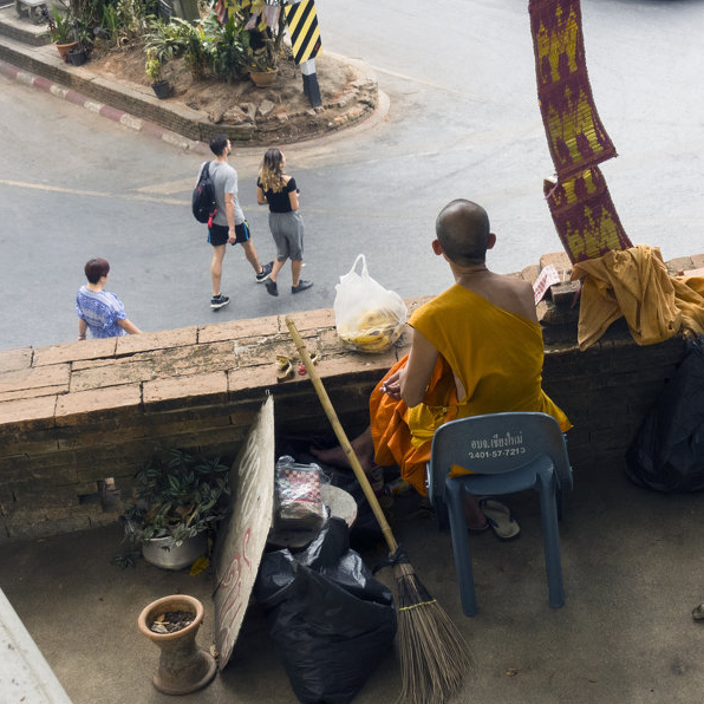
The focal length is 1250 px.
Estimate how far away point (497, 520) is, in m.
5.977
